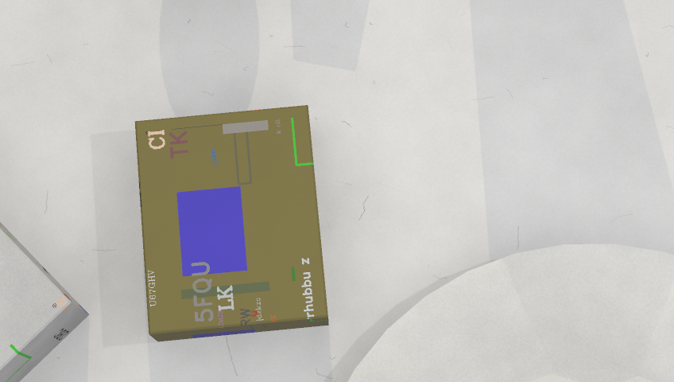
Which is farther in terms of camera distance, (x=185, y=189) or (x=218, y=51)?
(x=218, y=51)

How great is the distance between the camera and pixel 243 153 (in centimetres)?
54.5

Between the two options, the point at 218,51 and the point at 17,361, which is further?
the point at 218,51

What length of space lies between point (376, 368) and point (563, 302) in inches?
3.21

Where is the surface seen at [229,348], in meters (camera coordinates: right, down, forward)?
(-0.045, 0.066, 0.557)

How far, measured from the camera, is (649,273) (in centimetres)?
54.7

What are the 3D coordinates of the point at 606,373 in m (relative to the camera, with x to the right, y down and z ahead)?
(0.111, 0.075, 0.550)

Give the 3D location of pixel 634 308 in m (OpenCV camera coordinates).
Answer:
(0.122, 0.048, 0.548)

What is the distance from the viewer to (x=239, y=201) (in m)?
0.541

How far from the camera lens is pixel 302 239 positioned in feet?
1.763

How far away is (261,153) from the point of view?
0.545m

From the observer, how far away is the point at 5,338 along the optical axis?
0.518m

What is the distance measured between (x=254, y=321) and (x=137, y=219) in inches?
2.98

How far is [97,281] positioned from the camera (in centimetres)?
56.3

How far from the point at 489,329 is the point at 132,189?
0.531 ft

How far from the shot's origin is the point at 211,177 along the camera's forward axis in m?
0.543

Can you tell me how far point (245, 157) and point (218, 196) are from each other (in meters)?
0.019

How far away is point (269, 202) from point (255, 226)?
1.1 cm

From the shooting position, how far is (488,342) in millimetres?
546

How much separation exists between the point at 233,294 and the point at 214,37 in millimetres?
121
